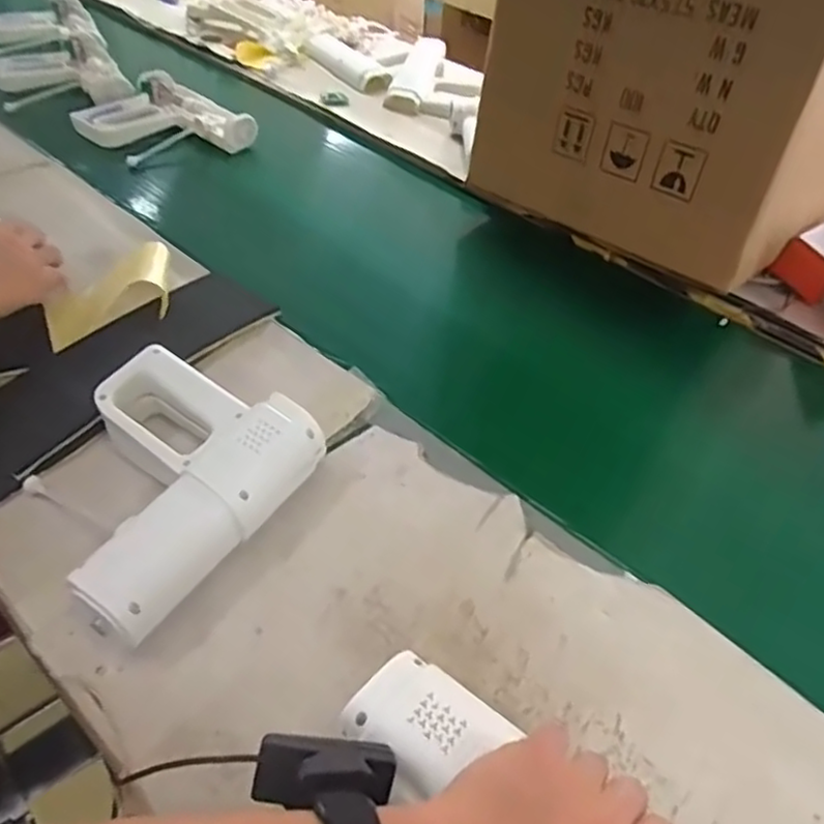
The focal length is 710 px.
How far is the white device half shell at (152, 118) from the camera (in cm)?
108.0
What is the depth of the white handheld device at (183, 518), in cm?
55.4
